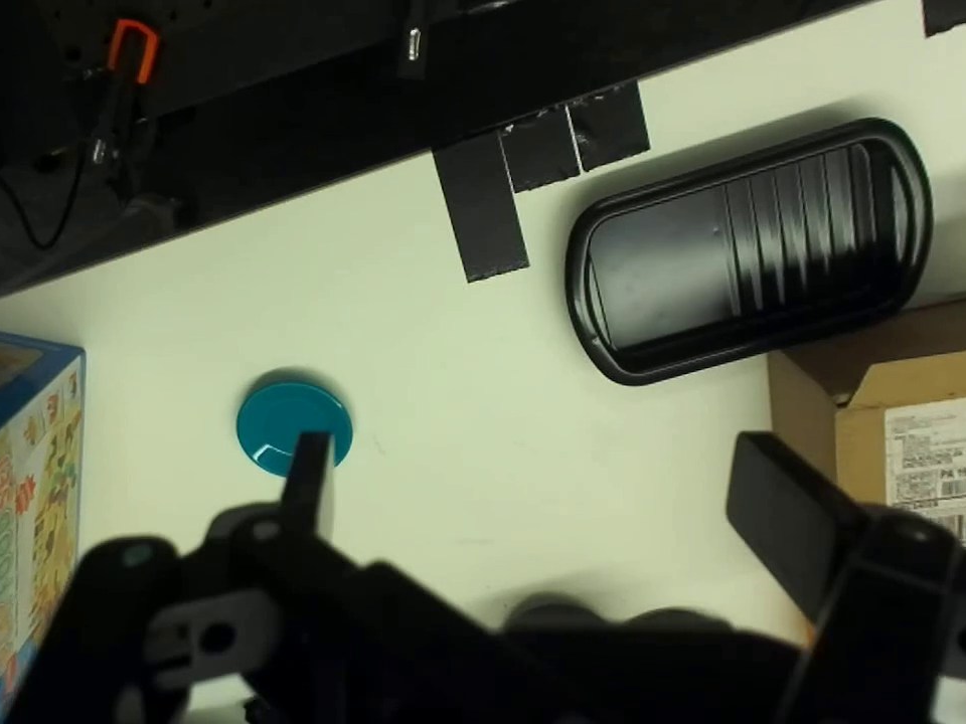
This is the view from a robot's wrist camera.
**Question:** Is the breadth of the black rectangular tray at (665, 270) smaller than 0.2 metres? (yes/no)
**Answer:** Yes

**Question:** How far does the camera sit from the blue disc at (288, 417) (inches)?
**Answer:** 24.6

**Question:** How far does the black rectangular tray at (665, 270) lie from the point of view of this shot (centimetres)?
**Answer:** 56.4

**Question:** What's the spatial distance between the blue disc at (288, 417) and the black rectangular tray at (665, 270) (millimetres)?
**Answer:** 324

